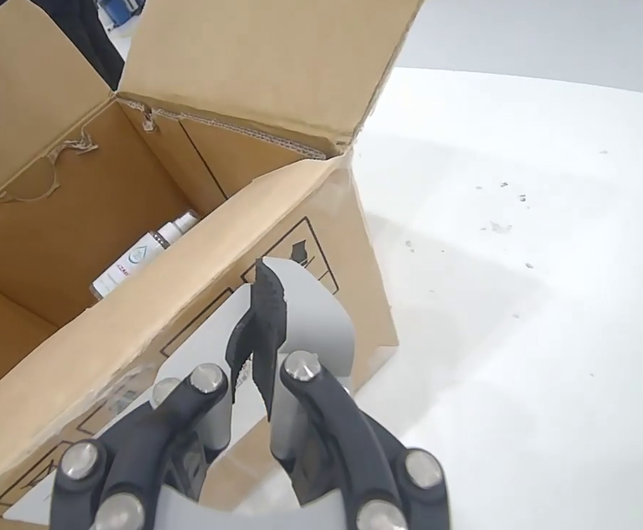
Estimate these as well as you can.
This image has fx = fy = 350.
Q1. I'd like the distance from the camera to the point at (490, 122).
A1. 0.355 m.

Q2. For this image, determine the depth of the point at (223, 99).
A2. 0.194 m.

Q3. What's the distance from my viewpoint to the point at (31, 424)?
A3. 0.101 m.

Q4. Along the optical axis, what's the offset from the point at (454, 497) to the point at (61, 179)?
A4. 0.120 m.

